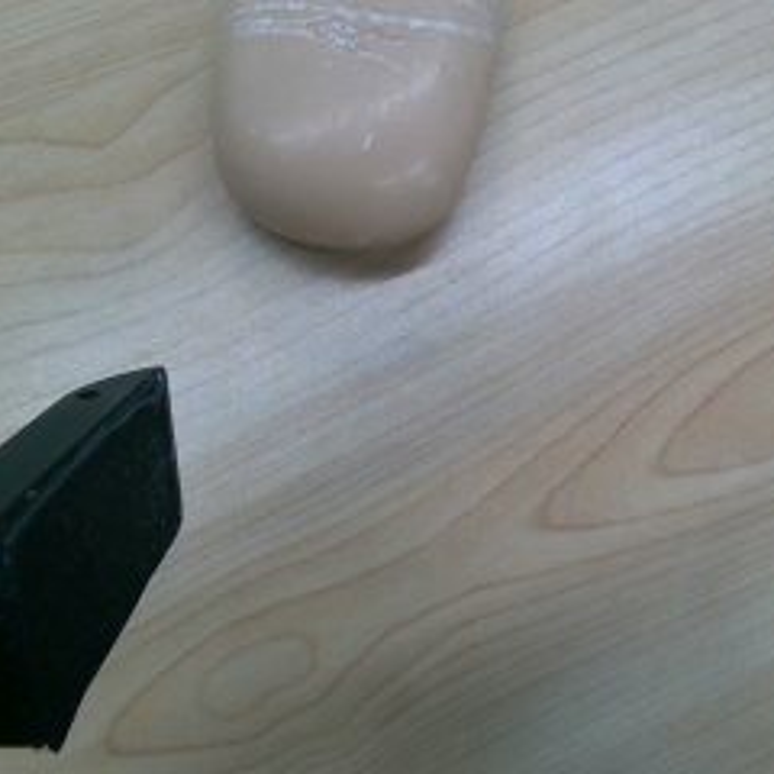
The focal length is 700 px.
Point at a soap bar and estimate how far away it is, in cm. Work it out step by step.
Pixel: (353, 111)
Edges: (214, 125), (482, 125)
Size in the image = 482 - 214 = 268 px
Real size ≈ 5.3 cm
Depth = focal length · real size / size in the image = 700 · 5.3 / 268 = 13.8 cm
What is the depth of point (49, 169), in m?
0.155
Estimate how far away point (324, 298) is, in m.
0.153
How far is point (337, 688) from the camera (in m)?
0.142
